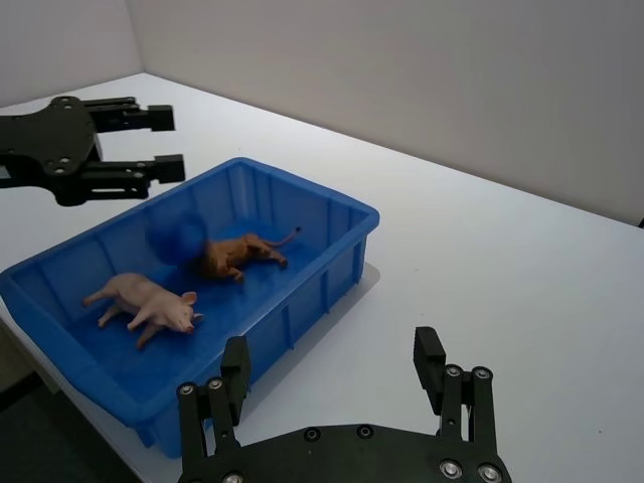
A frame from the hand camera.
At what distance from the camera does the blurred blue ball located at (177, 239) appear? I'd estimate 381 mm.
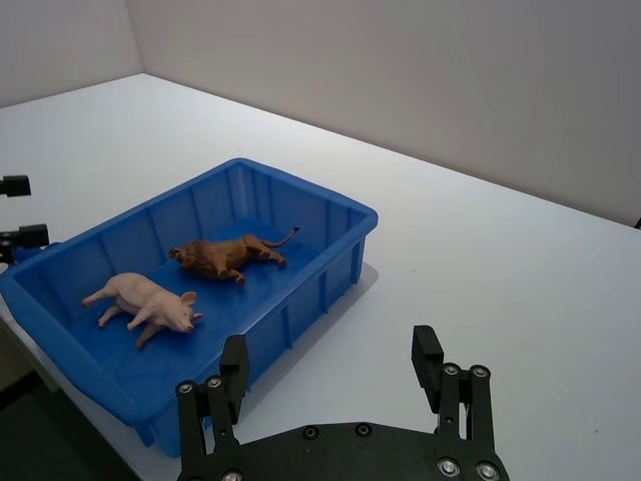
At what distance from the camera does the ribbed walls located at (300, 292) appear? I'd estimate 282 mm.
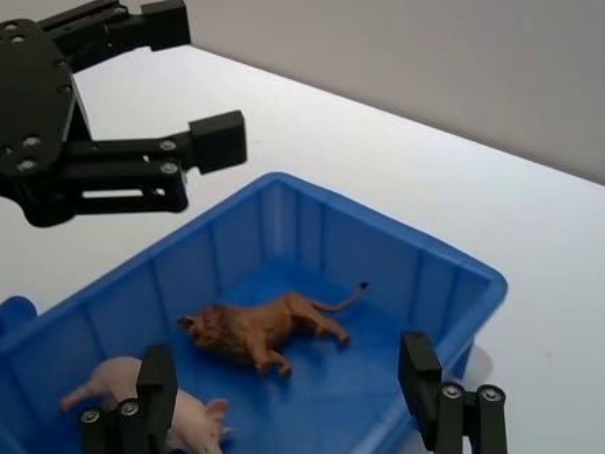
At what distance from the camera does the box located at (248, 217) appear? I'd estimate 374 mm.
